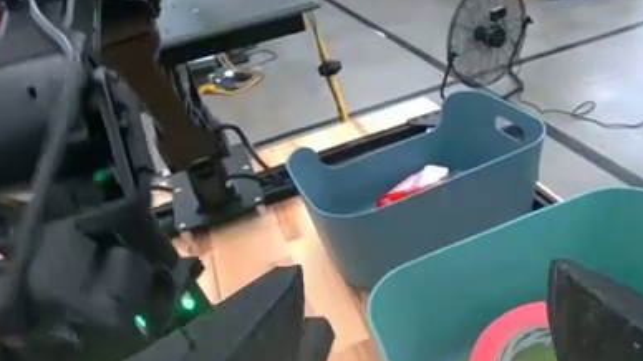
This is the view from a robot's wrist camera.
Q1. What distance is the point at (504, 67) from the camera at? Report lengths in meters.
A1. 2.91

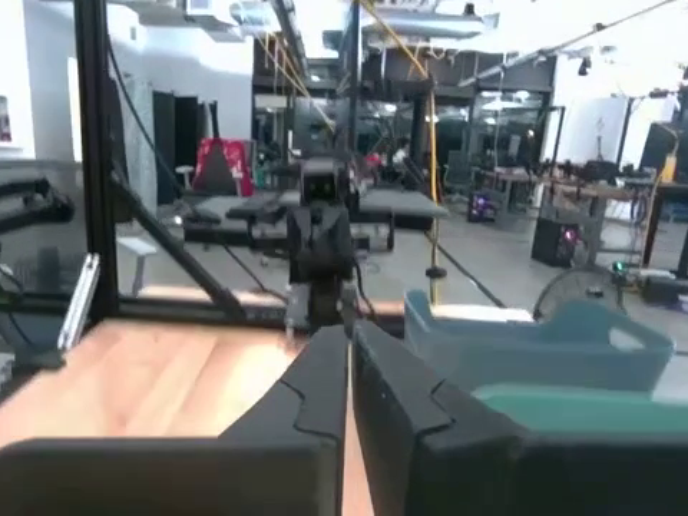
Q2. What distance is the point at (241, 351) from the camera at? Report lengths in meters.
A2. 0.67

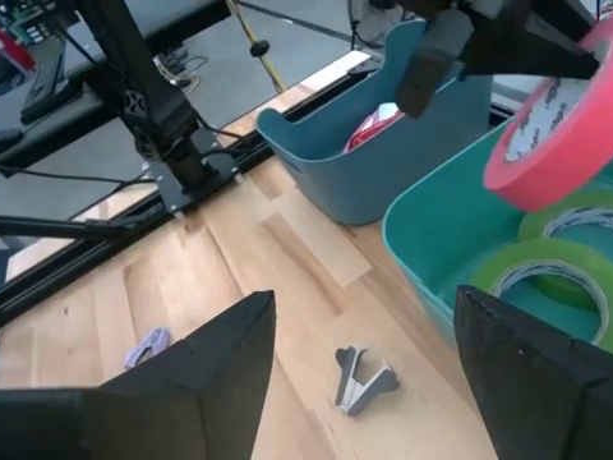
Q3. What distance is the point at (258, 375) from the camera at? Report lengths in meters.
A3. 0.09

